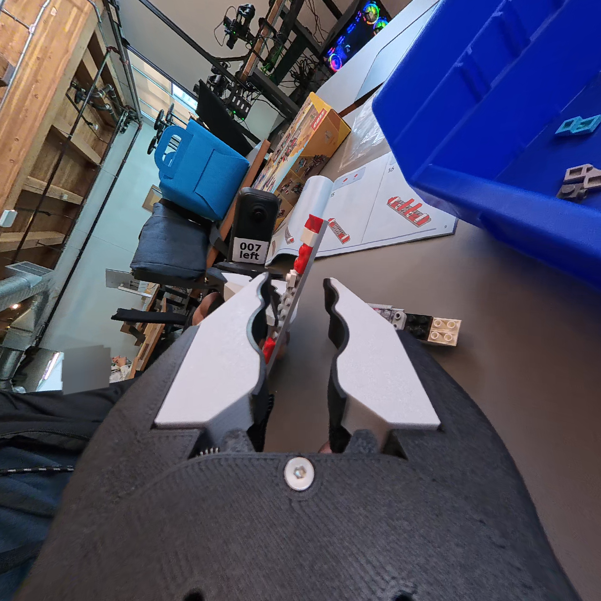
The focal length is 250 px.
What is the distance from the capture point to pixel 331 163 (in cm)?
40.7

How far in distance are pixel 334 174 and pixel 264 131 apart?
440.1 cm

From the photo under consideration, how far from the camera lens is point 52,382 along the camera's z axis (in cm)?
476.8

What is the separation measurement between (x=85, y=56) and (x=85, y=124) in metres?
1.17

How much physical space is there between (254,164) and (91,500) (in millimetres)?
1199

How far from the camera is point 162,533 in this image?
42mm

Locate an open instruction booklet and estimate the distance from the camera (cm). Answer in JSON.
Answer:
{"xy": [374, 211], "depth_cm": 27.2}

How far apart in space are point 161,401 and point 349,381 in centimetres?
5.2

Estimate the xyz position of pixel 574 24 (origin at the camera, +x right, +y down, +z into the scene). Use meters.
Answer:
(0.144, -0.145, 0.133)

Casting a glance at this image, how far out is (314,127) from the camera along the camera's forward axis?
1.316ft

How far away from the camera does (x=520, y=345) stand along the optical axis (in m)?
0.13

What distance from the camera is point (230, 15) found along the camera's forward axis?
2.81 meters

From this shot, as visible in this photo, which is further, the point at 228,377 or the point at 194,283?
the point at 194,283

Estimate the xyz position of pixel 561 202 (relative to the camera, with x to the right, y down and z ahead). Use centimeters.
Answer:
(10.1, -3.8, 9.8)

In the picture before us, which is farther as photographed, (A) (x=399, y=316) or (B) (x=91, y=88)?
(B) (x=91, y=88)

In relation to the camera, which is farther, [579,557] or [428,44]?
[428,44]

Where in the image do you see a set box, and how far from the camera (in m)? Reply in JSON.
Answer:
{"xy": [302, 146], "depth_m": 0.414}

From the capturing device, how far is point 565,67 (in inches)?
5.63

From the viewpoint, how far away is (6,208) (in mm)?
3415
